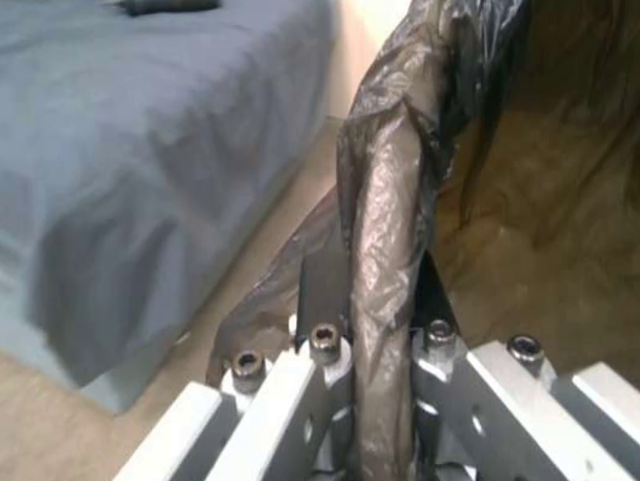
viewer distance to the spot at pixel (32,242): 13.4 in
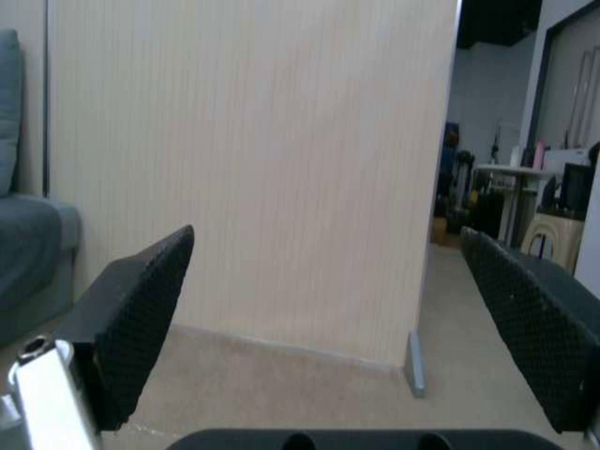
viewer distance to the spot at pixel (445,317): 65.0 in
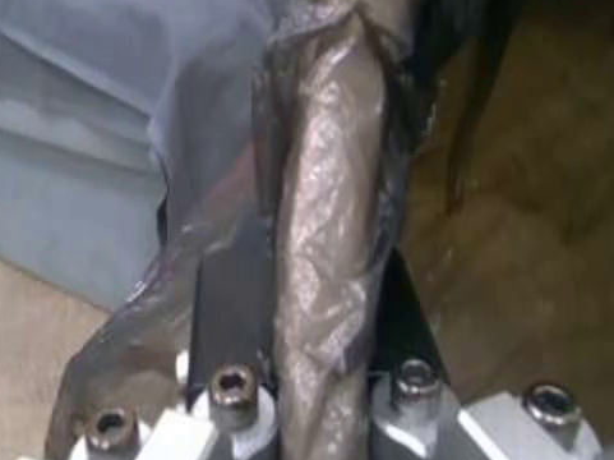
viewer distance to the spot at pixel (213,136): 21.1 in
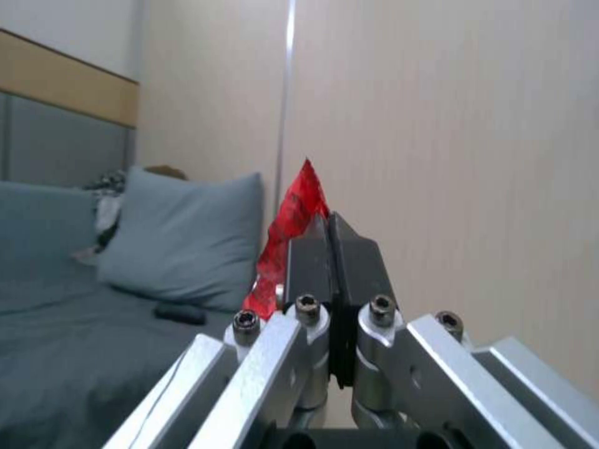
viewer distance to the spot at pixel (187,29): 61.7 in
